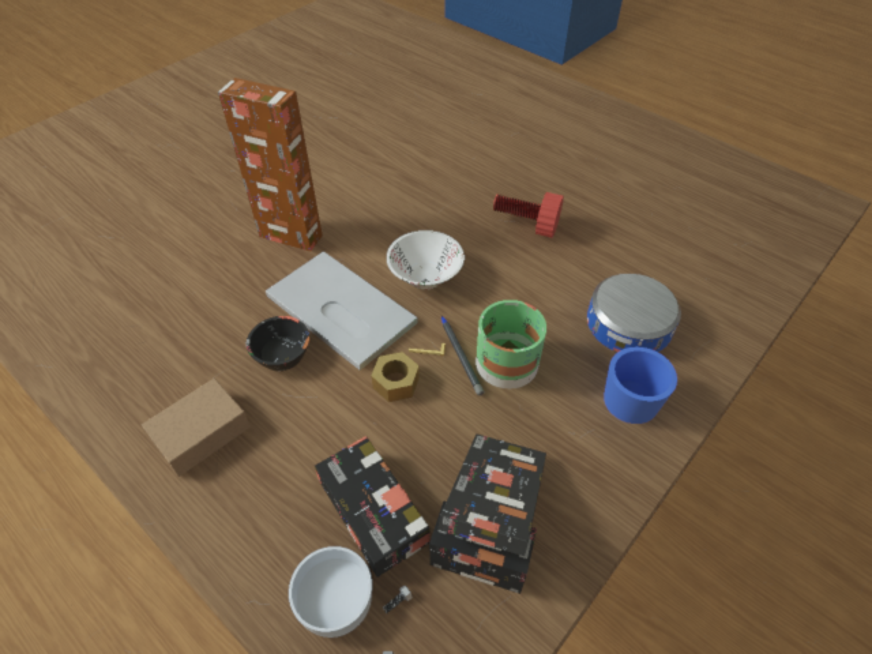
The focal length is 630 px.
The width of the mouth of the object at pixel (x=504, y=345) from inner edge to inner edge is 5.5 centimetres.
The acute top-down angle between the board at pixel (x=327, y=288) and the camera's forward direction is 48 degrees.
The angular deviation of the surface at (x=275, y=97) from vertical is 89 degrees.
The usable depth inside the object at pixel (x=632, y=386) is 4.1 centimetres.
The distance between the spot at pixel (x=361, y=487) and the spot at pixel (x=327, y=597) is 8.2 centimetres.
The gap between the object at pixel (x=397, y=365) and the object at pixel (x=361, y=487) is 5.4 centimetres.
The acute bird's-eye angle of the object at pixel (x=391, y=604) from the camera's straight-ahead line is 52 degrees.
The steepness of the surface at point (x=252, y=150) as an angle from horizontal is 90 degrees.
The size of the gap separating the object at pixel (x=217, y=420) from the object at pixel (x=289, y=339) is 3.8 centimetres.
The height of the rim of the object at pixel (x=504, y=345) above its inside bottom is 5.4 centimetres.
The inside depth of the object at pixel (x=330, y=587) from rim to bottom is 1.7 centimetres.
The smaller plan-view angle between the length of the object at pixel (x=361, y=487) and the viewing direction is 34 degrees.
